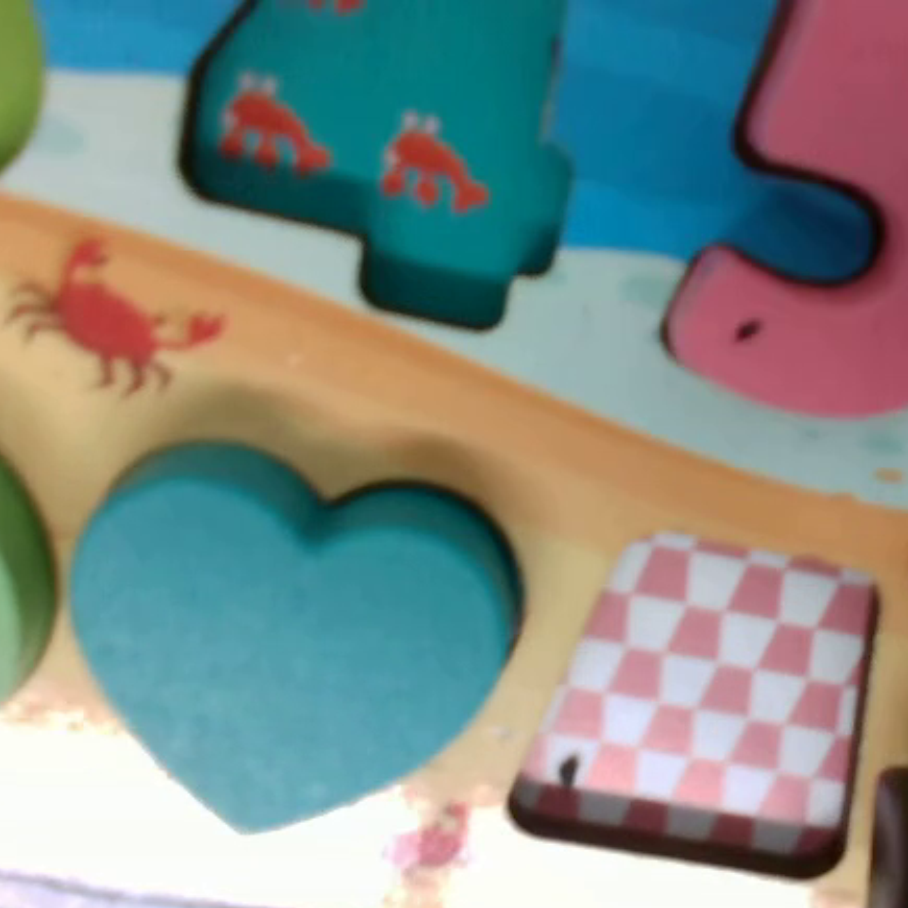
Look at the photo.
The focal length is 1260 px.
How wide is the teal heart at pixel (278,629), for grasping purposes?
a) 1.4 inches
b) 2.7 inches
a

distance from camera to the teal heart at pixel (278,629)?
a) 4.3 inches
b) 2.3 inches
a

